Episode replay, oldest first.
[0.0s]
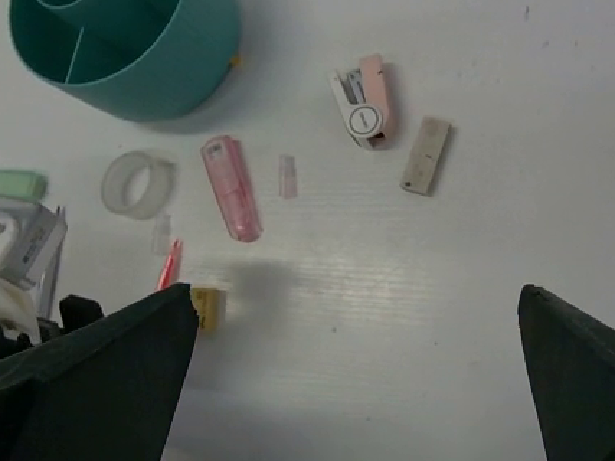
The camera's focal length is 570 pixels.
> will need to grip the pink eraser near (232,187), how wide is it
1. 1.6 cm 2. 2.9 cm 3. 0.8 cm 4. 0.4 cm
2
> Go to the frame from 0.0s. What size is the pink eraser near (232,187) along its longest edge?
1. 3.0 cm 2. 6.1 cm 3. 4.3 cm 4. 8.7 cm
4
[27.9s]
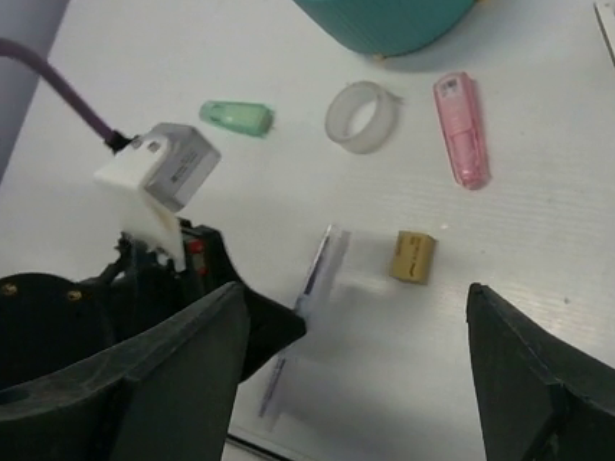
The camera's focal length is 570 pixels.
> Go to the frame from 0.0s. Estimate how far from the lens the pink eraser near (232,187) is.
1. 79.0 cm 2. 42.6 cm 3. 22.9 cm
2
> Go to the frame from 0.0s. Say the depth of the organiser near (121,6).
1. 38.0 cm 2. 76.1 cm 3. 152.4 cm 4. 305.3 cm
1
